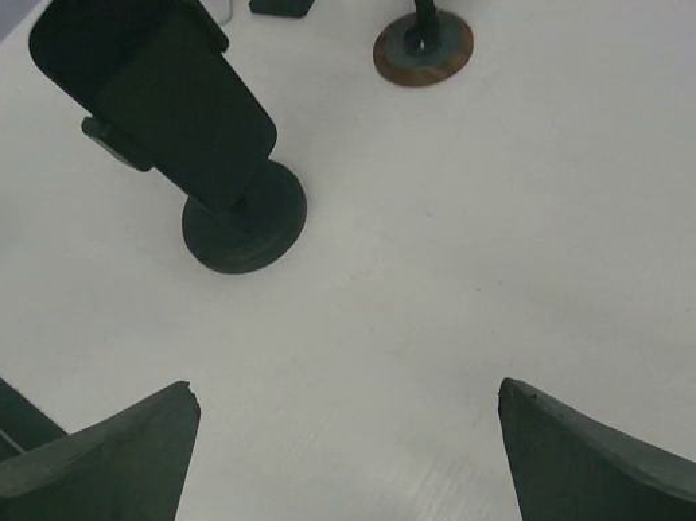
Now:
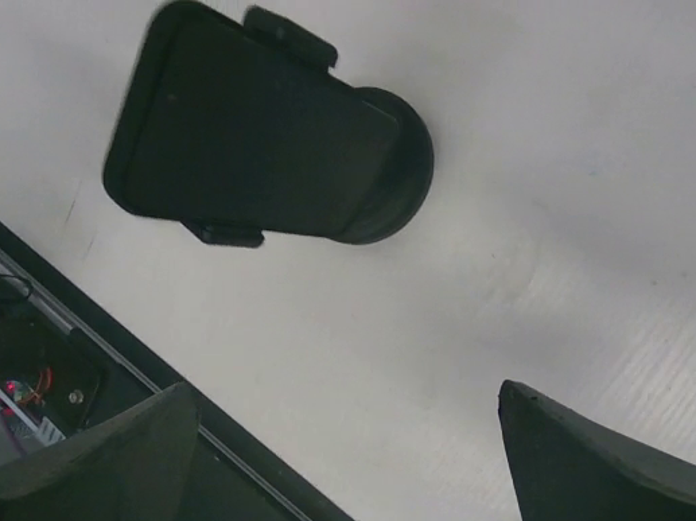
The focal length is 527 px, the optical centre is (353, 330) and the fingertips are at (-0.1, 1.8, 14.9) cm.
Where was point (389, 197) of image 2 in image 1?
[268, 224]
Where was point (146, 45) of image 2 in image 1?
out of view
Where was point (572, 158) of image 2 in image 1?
[411, 204]
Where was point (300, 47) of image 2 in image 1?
[201, 13]
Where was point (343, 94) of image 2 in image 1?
[231, 76]
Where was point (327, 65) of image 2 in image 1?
[221, 48]
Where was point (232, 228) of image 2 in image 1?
[128, 139]
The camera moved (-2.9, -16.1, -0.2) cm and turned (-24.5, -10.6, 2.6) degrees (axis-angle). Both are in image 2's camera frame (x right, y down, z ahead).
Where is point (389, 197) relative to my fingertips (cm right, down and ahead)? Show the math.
Same point in image 1: (268, 224)
Lens distortion: small
Corrected for the turn = (268, 224) rotated by (24.5, 10.6, -2.6) degrees = (349, -45)
Disparity in y = -45 - 197 = -242 px
Pixels from centre = -45 - 330 = -375 px
Depth = (focal length * move down - pixels from centre * move ahead) / disparity = (527 * (-16.1) - (-375) * (-0.2)) / (-242) = (-8484.7 - 75) / (-242) = -8559.7 / (-242) = 35.4 cm
Right of the camera = (x - centre x) * depth / focal length = (389 - 353) * 35.4 / 527 = 2.4 cm
Down from the camera = (y - centre y) * depth / focal length = (197 - 330) * 35.4 / 527 = -8.9 cm
From the fingertips = (right, down, depth) - fingertips = (2.4, -8.9, 35.4) - (-0.1, 1.8, 14.9) = (2.5, -10.7, 20.5) cm
Between the fingers? no
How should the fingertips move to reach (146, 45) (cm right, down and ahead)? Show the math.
Same point in image 1: out of view, so can't triangulate
Estimated depth ≈ 17.0 cm
Right of the camera ≈ -6.8 cm
Down from the camera ≈ -9.3 cm
From the fingertips = (right, down, depth) - fingertips = (-6.8, -9.3, 17.0) - (-0.1, 1.8, 14.9) = (-6.7, -11.1, 2.1) cm
Between the fingers? no
